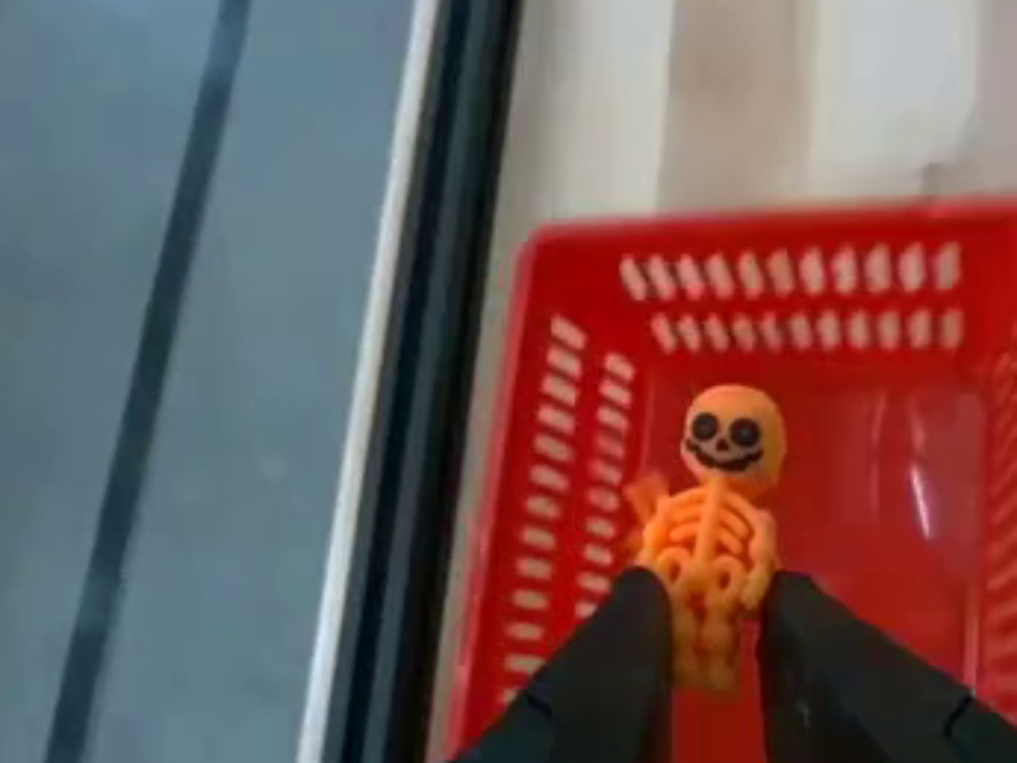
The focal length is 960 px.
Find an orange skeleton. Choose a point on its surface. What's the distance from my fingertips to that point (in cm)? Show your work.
Where the fingertips would meet: pixel (719, 617), depth ≈ 11.0 cm
Orange skeleton: pixel (711, 531), depth ≈ 10.6 cm
Forward = object depth - fingertip depth = 10.6 - 11.0 = -0.4 cm
Right of the fingertips ≈ -0.1 cm
Down from the fingertips ≈ -1.0 cm
Total distance = √(forward² + right² + down²) = √((-0.4)² + (-0.1)² + (-1.0)²) = 1.1 cm
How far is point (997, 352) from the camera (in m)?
0.212
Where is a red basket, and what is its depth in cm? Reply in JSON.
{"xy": [874, 310], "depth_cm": 21.7}
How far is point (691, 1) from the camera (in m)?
0.284
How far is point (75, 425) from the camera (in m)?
1.545
